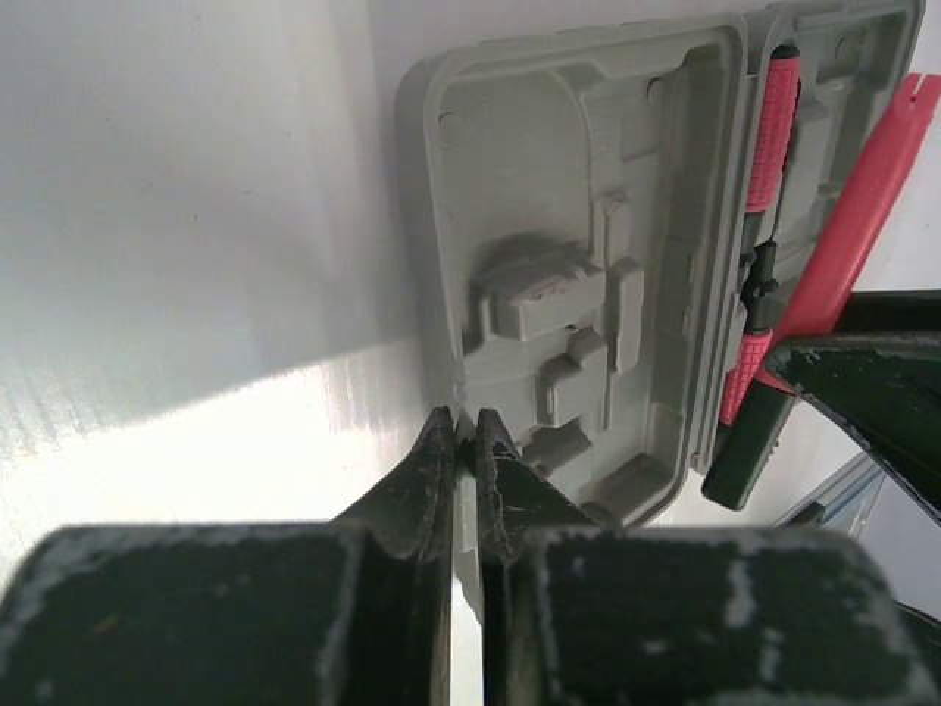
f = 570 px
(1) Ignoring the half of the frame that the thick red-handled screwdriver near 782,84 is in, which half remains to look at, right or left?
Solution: Left
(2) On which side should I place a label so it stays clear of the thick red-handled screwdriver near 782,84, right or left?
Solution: Left
